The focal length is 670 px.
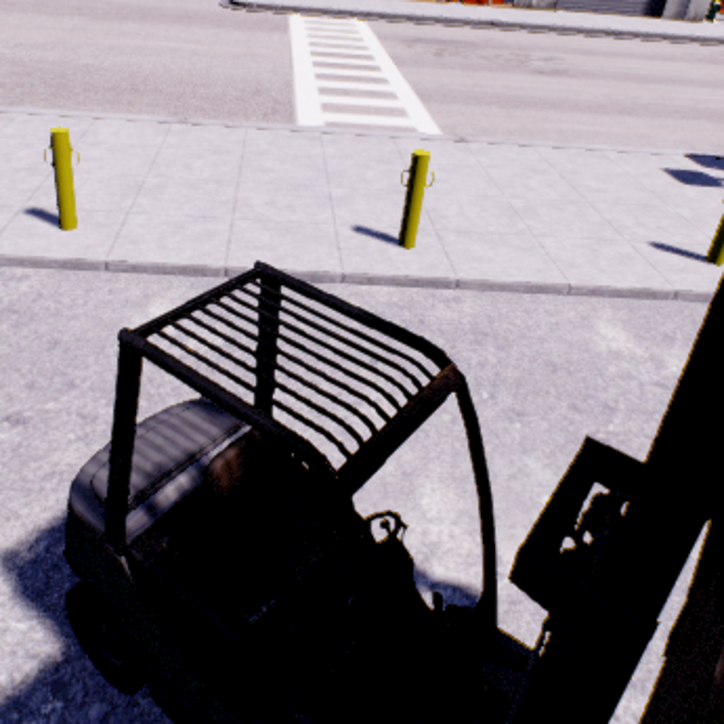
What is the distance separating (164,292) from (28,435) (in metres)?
2.27

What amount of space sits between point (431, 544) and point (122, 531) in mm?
2405

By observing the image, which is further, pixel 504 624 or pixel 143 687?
pixel 504 624

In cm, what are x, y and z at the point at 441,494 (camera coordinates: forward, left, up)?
(524, -56, -92)

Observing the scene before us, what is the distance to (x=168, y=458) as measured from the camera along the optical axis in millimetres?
3460

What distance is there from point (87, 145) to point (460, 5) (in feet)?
79.0

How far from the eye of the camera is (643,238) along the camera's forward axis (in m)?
9.13

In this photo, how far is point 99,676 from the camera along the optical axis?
3.85 metres

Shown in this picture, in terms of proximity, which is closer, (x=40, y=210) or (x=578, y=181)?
(x=40, y=210)

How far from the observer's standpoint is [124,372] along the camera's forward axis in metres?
2.58

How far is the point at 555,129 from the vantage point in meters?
14.0

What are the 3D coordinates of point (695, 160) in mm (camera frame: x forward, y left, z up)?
(12276, -5995, 3708)

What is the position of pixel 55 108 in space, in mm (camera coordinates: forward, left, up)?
(11779, 5876, 4852)

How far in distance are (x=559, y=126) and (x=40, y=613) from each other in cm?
1352

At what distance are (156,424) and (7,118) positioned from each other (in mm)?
9292

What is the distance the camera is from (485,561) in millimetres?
3200

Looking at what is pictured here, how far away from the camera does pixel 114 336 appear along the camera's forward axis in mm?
6197

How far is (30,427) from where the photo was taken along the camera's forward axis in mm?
5164

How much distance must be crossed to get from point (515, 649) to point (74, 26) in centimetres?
2083

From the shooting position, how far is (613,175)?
11.1 metres

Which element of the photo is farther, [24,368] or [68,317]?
[68,317]

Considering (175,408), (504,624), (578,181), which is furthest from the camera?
(578,181)

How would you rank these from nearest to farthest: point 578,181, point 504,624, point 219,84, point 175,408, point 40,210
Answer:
point 175,408 < point 504,624 < point 40,210 < point 578,181 < point 219,84
